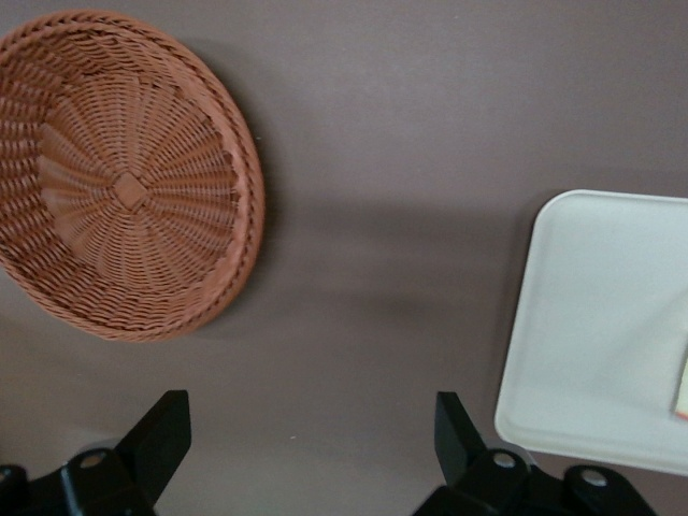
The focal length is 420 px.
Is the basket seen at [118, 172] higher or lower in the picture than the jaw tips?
Higher.
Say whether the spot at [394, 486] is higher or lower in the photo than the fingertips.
Lower.
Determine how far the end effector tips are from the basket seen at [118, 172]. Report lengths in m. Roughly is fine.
0.36 m.
